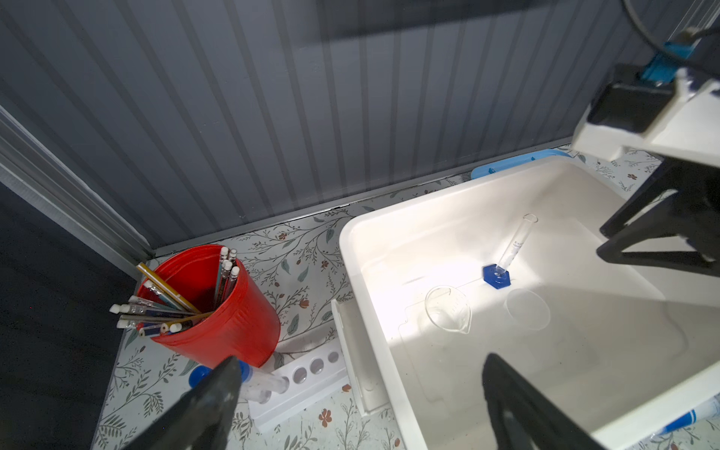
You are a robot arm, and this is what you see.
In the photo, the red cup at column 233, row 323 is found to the left of the gripper.
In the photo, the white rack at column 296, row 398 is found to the left of the gripper.
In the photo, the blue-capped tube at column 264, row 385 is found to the left of the gripper.
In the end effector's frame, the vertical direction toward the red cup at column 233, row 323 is down.
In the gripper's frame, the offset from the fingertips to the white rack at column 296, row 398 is 73 millimetres left, 216 millimetres down and 120 millimetres forward.
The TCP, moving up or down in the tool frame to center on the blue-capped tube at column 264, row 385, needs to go 154 millimetres down.
